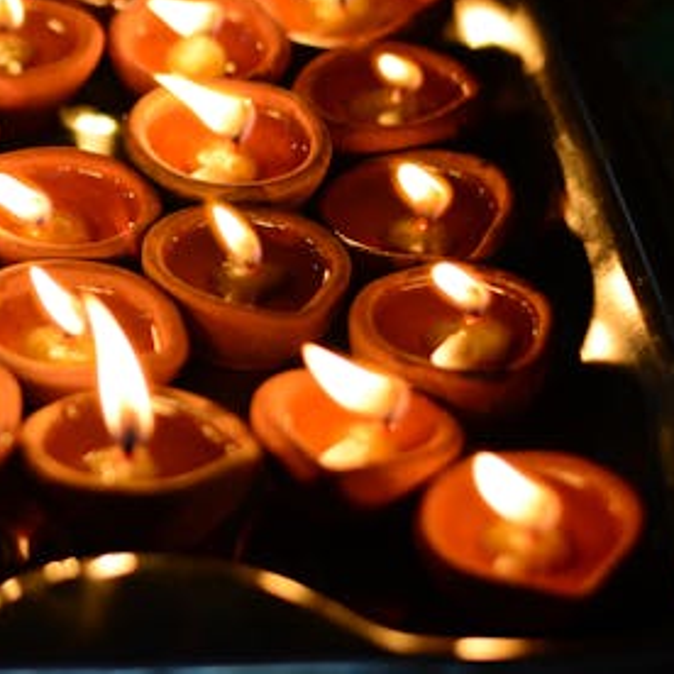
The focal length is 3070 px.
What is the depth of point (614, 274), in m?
0.817
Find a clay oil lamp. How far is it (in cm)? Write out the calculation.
Location: (135, 455)
Opposite edges: (42, 406), (235, 511)
Size in the image = sqrt((235 - 42)^2 + (511 - 406)^2) = 220 px
Physical size ≈ 5.4 cm
Depth = focal length * physical size / size in the image = 3070 * 5.4 / 220 = 75.4 cm
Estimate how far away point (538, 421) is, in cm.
80.0
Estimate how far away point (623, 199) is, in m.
0.832
